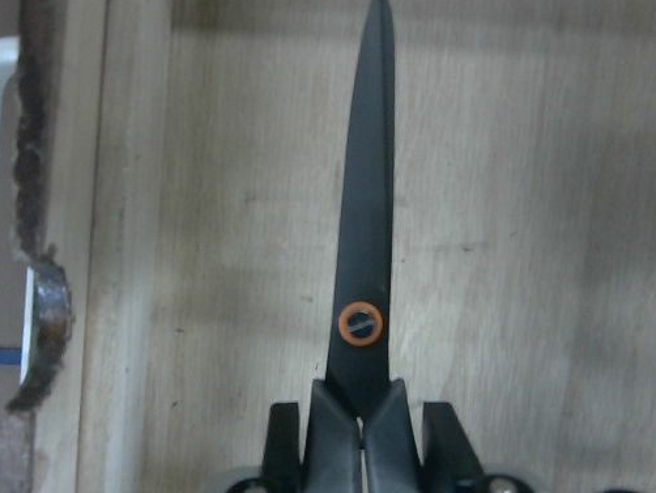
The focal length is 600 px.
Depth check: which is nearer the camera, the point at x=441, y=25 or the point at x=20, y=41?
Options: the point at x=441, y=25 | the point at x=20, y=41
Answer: the point at x=20, y=41
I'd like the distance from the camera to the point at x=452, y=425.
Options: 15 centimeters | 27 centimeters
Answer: 15 centimeters
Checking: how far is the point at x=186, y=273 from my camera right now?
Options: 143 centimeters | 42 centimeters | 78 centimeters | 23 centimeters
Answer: 23 centimeters
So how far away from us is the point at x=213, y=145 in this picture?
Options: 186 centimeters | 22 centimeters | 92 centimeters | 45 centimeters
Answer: 22 centimeters
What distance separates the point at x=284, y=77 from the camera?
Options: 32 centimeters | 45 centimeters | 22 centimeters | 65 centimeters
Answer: 22 centimeters
